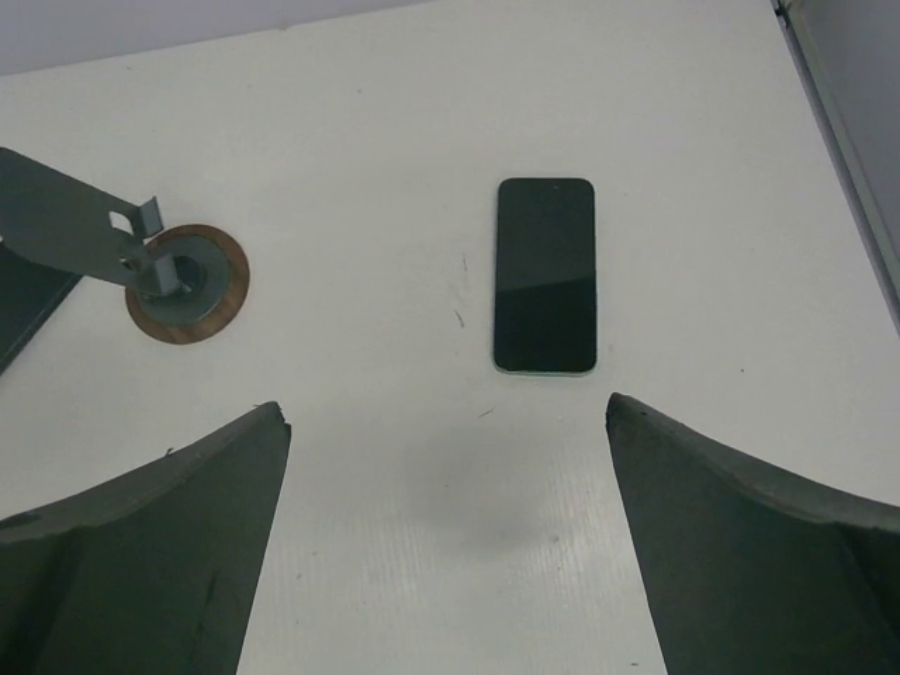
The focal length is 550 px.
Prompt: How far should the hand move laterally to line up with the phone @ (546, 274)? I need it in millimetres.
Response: 68 to the right

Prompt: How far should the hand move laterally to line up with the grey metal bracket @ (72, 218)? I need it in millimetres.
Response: 210 to the left

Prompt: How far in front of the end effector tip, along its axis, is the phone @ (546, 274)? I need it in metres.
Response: 0.203

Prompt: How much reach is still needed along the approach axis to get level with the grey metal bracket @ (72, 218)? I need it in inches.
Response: 6.5

